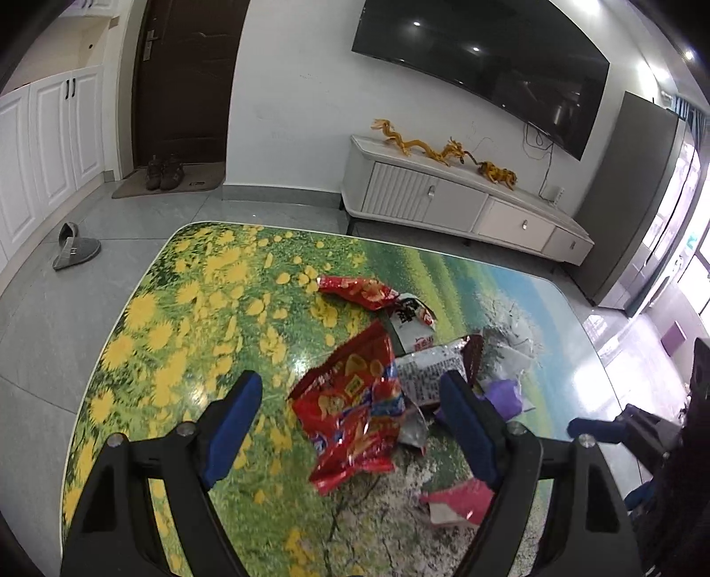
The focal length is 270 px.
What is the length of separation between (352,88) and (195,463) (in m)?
1.327

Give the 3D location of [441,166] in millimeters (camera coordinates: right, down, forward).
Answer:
(397, -584, 1050)

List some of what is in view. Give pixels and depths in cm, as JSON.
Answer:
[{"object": "crinkled red snack bag", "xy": [351, 413], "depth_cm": 12.3}, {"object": "smaller red wrapper", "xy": [355, 291], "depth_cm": 22.4}, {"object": "table", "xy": [147, 320], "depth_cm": 17.9}]

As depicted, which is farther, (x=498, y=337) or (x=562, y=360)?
(x=562, y=360)

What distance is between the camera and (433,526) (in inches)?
4.72

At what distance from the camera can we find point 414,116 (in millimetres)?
1064

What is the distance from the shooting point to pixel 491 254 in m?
1.440

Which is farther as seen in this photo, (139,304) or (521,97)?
(521,97)

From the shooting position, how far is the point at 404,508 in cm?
12.8

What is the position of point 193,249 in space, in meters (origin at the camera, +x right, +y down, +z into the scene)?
(-0.167, -0.053, 0.250)

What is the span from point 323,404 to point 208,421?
3.17 inches

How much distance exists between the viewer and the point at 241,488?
11.9 centimetres

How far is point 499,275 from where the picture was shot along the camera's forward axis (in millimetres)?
346

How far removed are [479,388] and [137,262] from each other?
45.66 inches

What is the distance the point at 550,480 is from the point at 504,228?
1.398 m

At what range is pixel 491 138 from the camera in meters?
1.153

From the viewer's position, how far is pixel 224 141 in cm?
148.1

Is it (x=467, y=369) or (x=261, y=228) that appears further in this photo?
(x=261, y=228)
